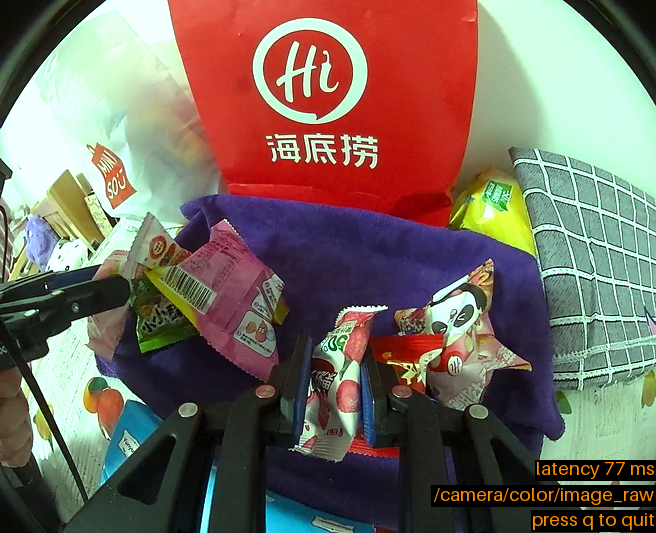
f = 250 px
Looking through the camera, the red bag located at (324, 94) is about 139 millimeters away.
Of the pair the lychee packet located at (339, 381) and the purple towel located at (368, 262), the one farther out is the purple towel.
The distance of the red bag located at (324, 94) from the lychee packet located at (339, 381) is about 173 millimeters.
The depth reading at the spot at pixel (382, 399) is 75 millimeters.
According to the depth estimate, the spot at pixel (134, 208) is 237 millimeters from the camera.
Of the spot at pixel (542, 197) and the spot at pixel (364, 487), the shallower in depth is the spot at pixel (364, 487).
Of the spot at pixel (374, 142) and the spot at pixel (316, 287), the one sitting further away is the spot at pixel (316, 287).
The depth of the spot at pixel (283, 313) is 185 millimeters.
